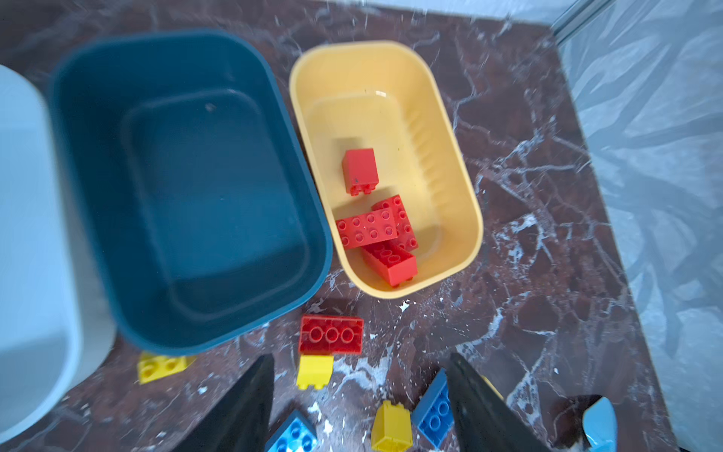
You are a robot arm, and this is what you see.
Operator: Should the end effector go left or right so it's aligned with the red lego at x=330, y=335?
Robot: Left
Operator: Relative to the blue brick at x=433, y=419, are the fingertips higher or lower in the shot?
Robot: Higher
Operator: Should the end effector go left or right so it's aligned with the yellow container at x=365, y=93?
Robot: Right
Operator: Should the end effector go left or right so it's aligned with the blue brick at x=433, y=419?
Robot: Right
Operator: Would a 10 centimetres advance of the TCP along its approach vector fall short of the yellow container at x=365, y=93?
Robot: Yes
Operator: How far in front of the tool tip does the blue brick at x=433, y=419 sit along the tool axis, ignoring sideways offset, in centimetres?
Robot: 9.5 centimetres
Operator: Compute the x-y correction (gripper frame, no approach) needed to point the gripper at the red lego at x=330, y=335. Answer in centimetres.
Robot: 2.8 centimetres to the left, 12.3 centimetres down
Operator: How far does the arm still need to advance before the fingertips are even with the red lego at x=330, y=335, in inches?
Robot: 4.9 inches
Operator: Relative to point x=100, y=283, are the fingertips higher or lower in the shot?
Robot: Lower
